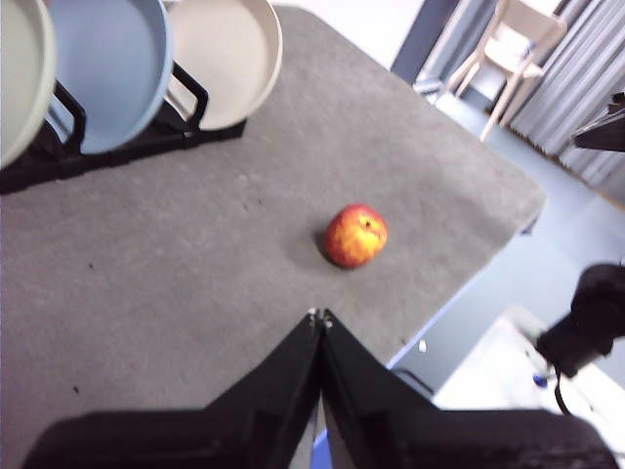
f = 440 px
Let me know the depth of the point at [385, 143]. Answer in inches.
That's 32.0 in.
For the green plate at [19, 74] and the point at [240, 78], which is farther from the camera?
I think the point at [240, 78].
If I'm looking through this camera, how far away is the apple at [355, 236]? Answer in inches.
Roughly 20.1 in from the viewpoint.
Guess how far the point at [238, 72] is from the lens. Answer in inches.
Maybe 23.4 in.
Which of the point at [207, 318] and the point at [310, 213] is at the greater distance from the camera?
The point at [310, 213], by depth.
